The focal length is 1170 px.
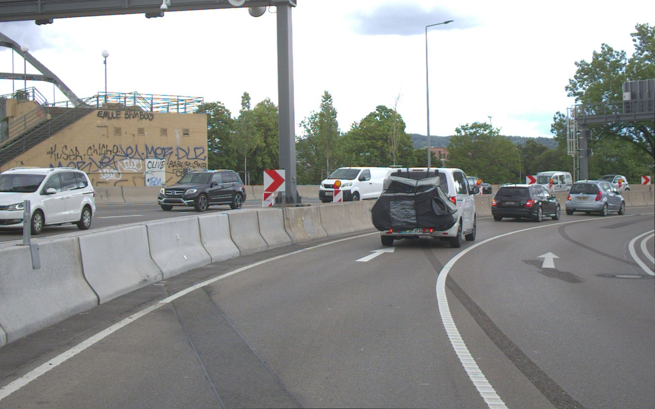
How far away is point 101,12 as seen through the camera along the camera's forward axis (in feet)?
102

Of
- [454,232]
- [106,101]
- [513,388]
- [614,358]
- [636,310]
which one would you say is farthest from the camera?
[106,101]

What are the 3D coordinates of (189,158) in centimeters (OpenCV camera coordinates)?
(-701, -212, 6040)

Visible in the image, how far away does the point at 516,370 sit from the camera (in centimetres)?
985

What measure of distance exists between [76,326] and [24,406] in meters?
4.36

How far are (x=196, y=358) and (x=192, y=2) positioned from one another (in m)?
21.1

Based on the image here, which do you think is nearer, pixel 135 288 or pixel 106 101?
pixel 135 288

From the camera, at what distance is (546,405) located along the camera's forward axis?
8261 millimetres

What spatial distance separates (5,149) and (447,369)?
173 ft

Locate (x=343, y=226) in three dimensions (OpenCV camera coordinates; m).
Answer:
(0.47, 0.69, 31.42)

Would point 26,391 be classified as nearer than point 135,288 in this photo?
Yes

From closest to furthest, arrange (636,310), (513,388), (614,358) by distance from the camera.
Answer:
(513,388)
(614,358)
(636,310)

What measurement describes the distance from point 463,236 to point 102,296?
530 inches

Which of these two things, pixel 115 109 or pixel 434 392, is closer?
pixel 434 392

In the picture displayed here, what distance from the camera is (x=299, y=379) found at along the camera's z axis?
915 cm

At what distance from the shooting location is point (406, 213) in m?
25.3

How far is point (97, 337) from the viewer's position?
11.6 meters

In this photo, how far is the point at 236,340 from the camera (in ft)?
37.2

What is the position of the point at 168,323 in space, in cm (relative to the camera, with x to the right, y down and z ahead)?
(-169, 133, 1262)

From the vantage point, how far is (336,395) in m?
8.55

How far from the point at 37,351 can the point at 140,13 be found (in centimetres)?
2161

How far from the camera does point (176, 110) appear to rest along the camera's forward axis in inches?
2361

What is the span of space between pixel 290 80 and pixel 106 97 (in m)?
29.3
